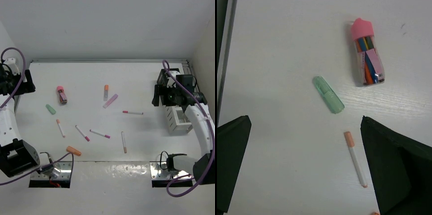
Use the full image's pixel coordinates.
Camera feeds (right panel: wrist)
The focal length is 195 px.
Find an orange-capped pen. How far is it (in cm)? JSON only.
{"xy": [355, 158], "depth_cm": 40.6}
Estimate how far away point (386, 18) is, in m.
0.408
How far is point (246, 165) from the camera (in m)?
0.396
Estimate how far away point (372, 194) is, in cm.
41.1
